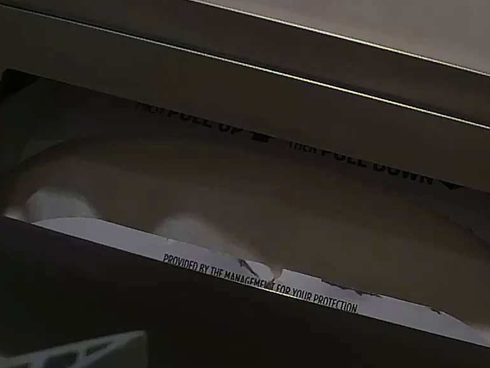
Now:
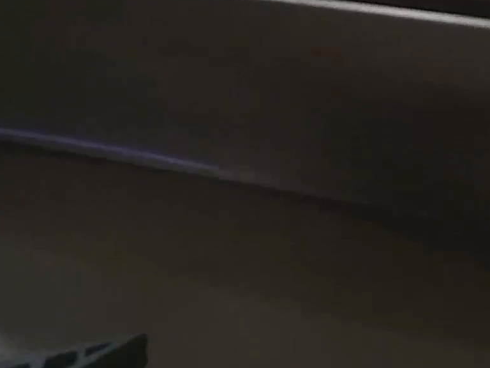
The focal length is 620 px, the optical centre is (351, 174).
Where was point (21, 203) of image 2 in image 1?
[221, 167]
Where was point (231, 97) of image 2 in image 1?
[360, 130]
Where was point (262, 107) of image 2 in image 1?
[371, 134]
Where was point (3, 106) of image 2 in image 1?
[269, 121]
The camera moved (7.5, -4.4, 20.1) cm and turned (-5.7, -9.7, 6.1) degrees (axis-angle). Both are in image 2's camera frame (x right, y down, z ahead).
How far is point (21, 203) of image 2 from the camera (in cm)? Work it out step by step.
In image 1: (221, 167)
Lens distortion: too large to triangulate
Depth by eye ≈ 16.6 cm
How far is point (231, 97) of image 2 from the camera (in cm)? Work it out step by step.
In image 1: (360, 130)
Lens distortion: small
Corrected for the turn = (360, 130) rotated by (5.7, 9.7, -6.1) degrees = (459, 60)
Parallax in x = 459 - 231 = 228 px
Pixels from centre = 459 - 351 = 108 px
Depth = (focal length * move right - pixels from centre * move ahead) / parallax = (620 * 7.5 - 108 * 20.1) / 228 = (4650 - 2170.8) / 228 = 2479.2 / 228 = 10.9 cm
